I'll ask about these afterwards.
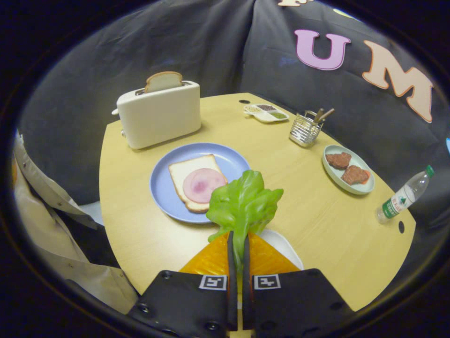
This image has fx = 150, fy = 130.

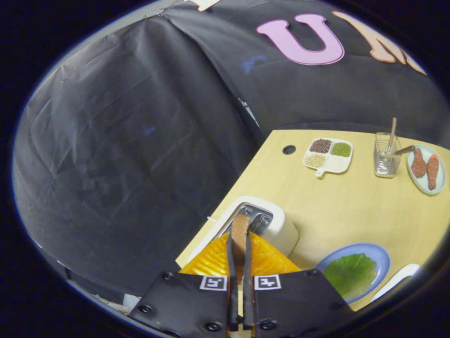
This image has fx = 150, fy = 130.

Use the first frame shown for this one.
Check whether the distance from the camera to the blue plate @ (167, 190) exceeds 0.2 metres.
yep
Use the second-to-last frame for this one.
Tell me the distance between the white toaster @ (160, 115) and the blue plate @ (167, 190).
A straight line from the white toaster @ (160, 115) to the blue plate @ (167, 190) would be 0.21 metres long.
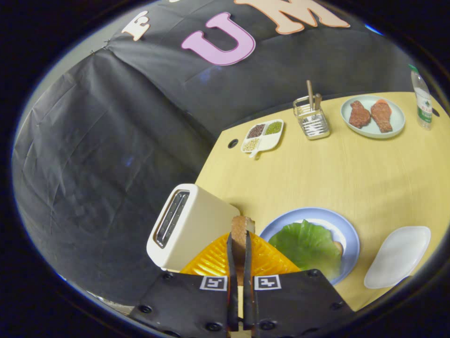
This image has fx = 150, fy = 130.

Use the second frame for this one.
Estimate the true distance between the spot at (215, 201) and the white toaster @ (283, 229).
Measured point to point, the spot at (215, 201) and the white toaster @ (283, 229) are 0.63 metres apart.
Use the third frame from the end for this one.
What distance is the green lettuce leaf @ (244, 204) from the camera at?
Seen from the camera, the green lettuce leaf @ (244, 204) lies at a depth of 0.15 metres.
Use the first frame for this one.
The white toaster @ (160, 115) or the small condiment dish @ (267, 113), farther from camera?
Comparing how far the white toaster @ (160, 115) and the small condiment dish @ (267, 113) are from the camera, the farther is the small condiment dish.
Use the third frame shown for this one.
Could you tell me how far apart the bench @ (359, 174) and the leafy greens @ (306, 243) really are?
The straight-line distance between the bench @ (359, 174) and the leafy greens @ (306, 243) is 0.20 metres.
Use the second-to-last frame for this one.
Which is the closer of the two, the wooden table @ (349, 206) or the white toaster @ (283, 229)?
From the camera's viewpoint, the closer of the wooden table @ (349, 206) and the white toaster @ (283, 229) is the white toaster.
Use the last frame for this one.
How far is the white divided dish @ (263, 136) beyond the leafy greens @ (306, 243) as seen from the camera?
The front-to-back separation from the leafy greens @ (306, 243) back to the white divided dish @ (263, 136) is 0.30 metres.
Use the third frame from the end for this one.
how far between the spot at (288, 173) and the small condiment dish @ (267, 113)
Taking depth into account, the spot at (288, 173) and the small condiment dish @ (267, 113) are 0.34 metres apart.
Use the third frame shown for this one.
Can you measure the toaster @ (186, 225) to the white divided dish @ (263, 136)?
The toaster @ (186, 225) and the white divided dish @ (263, 136) are 0.40 metres apart.
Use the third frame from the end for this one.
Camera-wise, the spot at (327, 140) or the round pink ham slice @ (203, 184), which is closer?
Looking at the spot at (327, 140) and the round pink ham slice @ (203, 184), the camera sits closer to the round pink ham slice @ (203, 184).
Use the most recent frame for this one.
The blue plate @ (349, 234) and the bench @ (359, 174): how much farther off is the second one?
The bench @ (359, 174) is more remote from the camera than the blue plate @ (349, 234) by 0.06 metres.
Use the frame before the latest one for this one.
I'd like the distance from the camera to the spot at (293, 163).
The depth of the spot at (293, 163) is 0.49 metres.
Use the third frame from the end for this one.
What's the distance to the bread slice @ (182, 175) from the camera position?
From where the picture was taken, the bread slice @ (182, 175) is about 0.30 metres away.
